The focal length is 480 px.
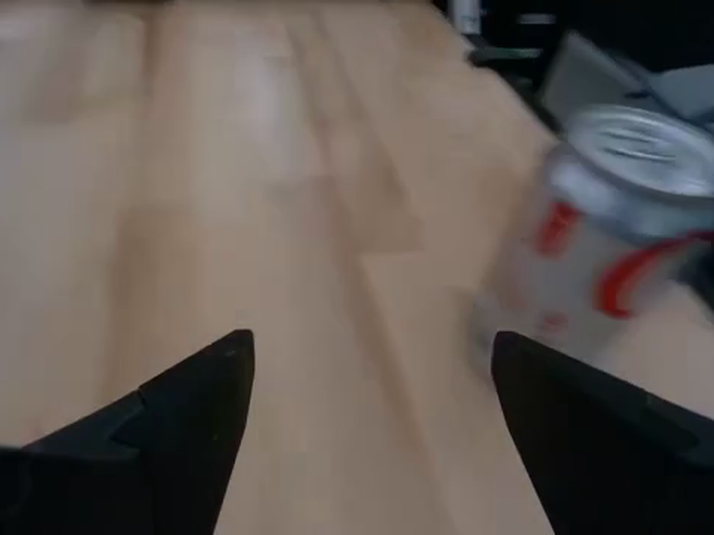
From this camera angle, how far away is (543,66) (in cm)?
72.5

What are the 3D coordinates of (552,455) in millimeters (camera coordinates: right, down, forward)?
(34, 33, 84)

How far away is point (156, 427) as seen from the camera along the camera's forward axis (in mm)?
61

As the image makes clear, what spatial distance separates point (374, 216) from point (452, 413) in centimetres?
14.1

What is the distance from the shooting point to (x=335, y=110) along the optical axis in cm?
40.9

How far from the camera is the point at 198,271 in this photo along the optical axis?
27.1 cm

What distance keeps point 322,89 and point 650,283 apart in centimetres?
33.4

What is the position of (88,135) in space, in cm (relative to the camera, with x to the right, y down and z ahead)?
(-19.9, -9.8, 34.7)

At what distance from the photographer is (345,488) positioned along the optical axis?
200 mm

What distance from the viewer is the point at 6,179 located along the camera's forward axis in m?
0.306

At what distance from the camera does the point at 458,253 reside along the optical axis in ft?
1.002

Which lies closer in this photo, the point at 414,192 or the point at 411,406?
the point at 411,406

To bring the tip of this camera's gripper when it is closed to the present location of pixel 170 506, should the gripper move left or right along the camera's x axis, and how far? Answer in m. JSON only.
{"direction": "left", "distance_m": 0.030}

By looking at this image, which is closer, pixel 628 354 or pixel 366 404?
pixel 366 404

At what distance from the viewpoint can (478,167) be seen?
37.3 cm

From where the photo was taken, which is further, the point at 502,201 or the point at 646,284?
the point at 502,201

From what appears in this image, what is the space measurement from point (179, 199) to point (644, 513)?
30.1cm

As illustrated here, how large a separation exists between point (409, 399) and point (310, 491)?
6.4 centimetres

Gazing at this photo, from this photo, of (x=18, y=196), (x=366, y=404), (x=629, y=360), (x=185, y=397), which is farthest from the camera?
(x=18, y=196)

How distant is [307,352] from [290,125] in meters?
0.214

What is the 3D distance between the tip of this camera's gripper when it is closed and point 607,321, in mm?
120

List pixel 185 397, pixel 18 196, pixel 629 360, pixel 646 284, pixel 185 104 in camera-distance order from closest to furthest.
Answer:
pixel 185 397, pixel 646 284, pixel 629 360, pixel 18 196, pixel 185 104

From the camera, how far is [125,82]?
1.330 feet

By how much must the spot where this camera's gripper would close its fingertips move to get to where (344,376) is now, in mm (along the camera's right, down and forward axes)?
(-11, 34, 127)

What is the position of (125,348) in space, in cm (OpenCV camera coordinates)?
(-11.5, 4.0, 23.2)

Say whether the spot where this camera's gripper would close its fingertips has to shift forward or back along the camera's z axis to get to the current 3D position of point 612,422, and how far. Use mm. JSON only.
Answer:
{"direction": "back", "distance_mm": 40}

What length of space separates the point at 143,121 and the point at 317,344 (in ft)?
0.801
